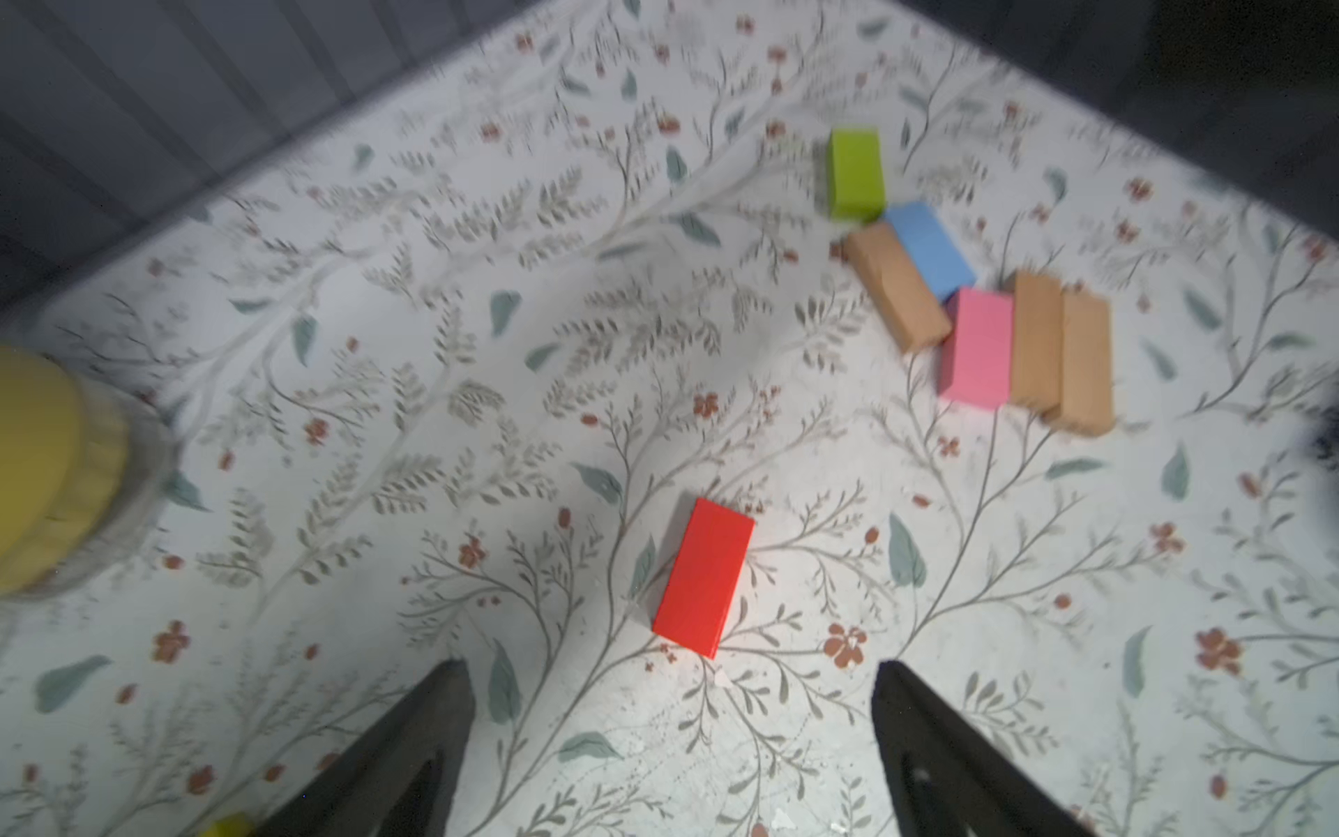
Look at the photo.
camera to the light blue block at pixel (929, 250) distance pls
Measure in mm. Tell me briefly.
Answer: Looks like 270mm.
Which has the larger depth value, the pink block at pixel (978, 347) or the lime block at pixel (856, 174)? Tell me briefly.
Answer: The lime block is further.
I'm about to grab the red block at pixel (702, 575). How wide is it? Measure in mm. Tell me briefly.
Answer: That'd be about 28mm.
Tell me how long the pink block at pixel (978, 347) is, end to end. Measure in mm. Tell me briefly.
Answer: I'd guess 64mm.
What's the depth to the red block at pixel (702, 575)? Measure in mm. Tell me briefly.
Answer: The depth is 213mm.
